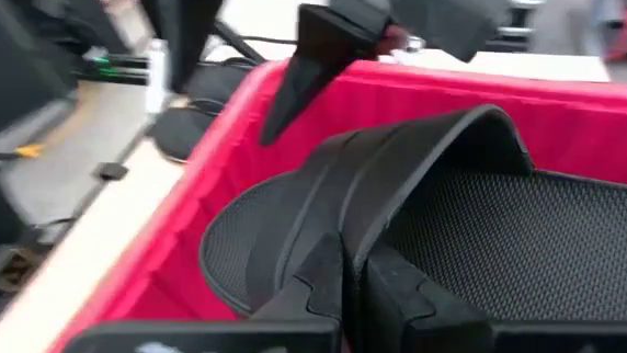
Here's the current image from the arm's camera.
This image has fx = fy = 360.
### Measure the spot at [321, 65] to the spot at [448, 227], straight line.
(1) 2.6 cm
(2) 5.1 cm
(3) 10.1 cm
3

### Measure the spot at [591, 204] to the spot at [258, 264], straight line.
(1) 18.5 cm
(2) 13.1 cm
2

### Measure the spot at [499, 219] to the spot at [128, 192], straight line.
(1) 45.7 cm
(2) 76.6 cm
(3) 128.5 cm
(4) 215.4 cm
1

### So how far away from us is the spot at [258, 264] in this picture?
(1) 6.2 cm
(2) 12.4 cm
2

